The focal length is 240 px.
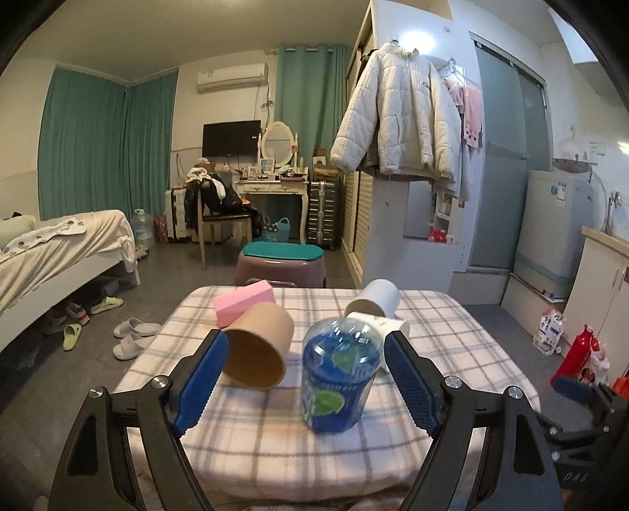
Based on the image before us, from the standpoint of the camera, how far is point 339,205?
246.4cm

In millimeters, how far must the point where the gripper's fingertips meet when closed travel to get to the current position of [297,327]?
269

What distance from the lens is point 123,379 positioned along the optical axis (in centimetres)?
23.1

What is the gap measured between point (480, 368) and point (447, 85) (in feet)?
4.668

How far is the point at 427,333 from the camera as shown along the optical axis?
37.4cm

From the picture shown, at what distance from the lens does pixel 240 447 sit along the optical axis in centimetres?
18.3

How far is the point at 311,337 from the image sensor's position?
0.200 m

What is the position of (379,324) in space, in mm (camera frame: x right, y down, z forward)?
(94, 71, 296)

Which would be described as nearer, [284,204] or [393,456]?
[393,456]

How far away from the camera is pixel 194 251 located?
2.352m

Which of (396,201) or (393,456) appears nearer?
(393,456)

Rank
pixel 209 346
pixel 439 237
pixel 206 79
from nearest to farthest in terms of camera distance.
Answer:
1. pixel 209 346
2. pixel 439 237
3. pixel 206 79

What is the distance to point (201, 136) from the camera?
8.200 ft

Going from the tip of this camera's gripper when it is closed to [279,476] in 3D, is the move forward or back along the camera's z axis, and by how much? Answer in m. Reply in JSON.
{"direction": "forward", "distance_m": 0.027}

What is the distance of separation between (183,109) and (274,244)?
2.841 m

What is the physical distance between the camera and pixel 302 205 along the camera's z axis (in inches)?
92.67

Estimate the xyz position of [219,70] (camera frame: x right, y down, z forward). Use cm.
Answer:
(-103.9, -241.4, 205.2)

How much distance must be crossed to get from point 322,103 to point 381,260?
6.953 ft

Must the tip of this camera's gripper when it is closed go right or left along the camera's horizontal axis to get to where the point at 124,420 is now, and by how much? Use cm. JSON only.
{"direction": "left", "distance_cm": 6.0}

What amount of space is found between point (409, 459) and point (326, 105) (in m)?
2.995

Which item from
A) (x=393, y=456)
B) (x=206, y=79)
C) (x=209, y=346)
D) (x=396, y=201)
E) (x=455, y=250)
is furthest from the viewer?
(x=206, y=79)

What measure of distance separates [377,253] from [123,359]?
1.447m

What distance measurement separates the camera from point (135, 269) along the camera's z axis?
1.492 metres

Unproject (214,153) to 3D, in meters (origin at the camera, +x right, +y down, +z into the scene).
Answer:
(-1.105, -1.396, 2.535)

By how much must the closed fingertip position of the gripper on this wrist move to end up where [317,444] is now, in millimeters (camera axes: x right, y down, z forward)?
(12, 139, 64)

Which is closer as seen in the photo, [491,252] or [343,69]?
[491,252]

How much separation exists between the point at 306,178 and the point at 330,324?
2.371 meters
